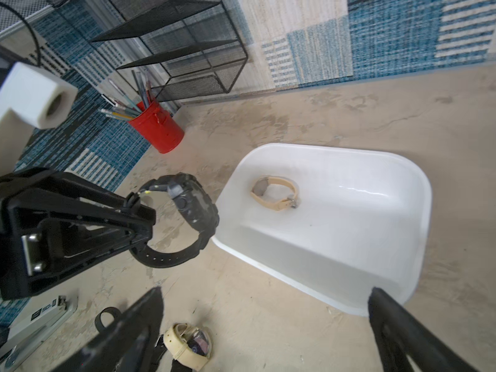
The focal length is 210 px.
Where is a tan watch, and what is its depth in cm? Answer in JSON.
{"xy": [275, 192], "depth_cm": 35.5}
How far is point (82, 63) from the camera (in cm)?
57.8
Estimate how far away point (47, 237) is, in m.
0.14
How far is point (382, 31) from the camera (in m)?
0.39
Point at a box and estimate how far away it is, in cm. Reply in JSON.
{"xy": [343, 231], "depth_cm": 27.7}
